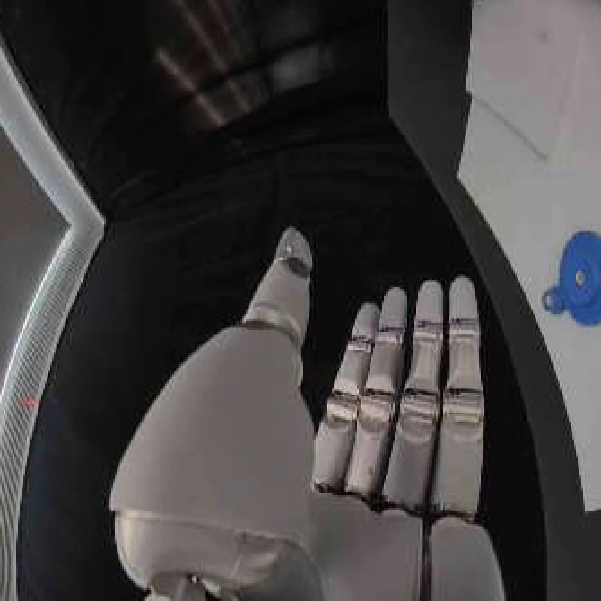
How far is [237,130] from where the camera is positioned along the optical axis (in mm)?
1266

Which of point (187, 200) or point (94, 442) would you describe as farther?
point (187, 200)

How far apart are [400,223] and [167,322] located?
1.059 meters

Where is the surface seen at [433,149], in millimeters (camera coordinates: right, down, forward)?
(231, -220, 375)

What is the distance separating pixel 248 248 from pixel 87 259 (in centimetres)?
144.3

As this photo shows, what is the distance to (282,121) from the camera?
122.7 cm

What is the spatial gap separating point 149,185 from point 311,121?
45.03 inches

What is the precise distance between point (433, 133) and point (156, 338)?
1139 mm

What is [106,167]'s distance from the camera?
136.6cm

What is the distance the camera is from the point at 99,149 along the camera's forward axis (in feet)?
4.135

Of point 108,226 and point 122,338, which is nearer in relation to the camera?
point 122,338

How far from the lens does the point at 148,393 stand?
0.877m

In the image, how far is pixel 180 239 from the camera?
1234 mm

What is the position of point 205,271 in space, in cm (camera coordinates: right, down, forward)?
(-43.4, -11.4, 107.5)

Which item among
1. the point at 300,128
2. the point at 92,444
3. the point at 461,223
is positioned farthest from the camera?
the point at 300,128

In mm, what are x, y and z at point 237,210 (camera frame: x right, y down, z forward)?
(-312, -369, 1198)

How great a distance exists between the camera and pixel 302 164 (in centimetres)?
123.3

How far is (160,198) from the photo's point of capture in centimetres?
150.5

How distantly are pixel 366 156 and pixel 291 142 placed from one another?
1.365ft

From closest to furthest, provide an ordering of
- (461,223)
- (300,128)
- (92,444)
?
1. (461,223)
2. (92,444)
3. (300,128)

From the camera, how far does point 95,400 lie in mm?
930

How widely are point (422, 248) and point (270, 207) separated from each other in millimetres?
692
